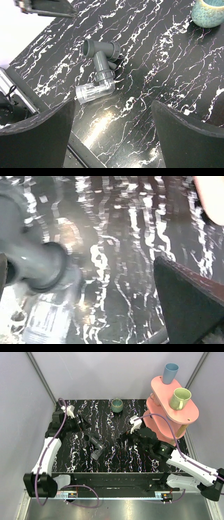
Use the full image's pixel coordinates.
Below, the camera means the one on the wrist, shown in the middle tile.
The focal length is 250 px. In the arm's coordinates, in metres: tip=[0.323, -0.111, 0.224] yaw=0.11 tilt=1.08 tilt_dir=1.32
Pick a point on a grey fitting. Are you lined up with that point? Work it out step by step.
Grey fitting: pixel (6, 233)
Where the gripper would land, going straight down: (15, 257)
Error right in the picture ~ -0.004 m
Error up in the picture ~ 0.025 m
Picture right, in the arm's axes = (cos(yaw), sin(yaw)) = (cos(0.11), sin(0.11)) = (0.994, 0.110)
Picture up, in the arm's axes = (-sin(yaw), cos(yaw)) = (-0.110, 0.994)
Move = error right * picture right + error up * picture up = -0.004 * (0.994, 0.110) + 0.025 * (-0.110, 0.994) = (-0.007, 0.024) m
Goal = tip + move = (0.323, -0.111) + (-0.007, 0.024) = (0.316, -0.087) m
Distance to move = sqrt((-0.007)**2 + 0.024**2) = 0.025 m
Lined up (within 0.02 m)? 0.025 >= 0.02, so no
